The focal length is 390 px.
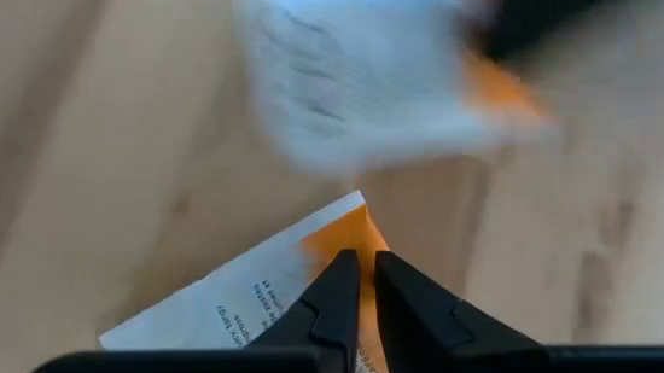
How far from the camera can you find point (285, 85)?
11.1 centimetres

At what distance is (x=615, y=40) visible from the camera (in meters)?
0.12

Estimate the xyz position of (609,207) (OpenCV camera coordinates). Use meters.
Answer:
(0.085, 0.006, 0.119)

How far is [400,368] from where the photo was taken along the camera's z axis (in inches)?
3.17

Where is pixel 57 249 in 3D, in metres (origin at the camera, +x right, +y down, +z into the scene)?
(-0.072, 0.016, 0.101)

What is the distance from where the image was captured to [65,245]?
10.2 centimetres

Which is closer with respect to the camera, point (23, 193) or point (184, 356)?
point (184, 356)

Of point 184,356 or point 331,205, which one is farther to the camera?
point 331,205

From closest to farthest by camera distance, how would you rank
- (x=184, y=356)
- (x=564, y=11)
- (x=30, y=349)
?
(x=184, y=356)
(x=30, y=349)
(x=564, y=11)

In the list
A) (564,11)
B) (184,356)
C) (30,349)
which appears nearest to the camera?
(184,356)

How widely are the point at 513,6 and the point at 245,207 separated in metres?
0.10

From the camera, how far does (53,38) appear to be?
10.6 cm

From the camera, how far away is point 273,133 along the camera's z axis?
0.11 m

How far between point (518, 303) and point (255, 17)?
11.2 centimetres

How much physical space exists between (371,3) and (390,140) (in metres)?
0.04

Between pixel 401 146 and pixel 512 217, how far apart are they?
4.0 centimetres

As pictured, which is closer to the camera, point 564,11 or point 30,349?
point 30,349

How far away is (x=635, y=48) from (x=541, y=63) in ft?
0.11

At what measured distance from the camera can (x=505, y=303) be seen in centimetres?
11.3

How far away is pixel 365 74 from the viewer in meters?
0.11

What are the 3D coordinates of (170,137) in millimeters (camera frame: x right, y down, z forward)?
(-44, -13, 107)

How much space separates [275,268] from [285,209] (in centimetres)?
1.6

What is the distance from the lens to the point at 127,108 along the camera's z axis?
10.7 centimetres
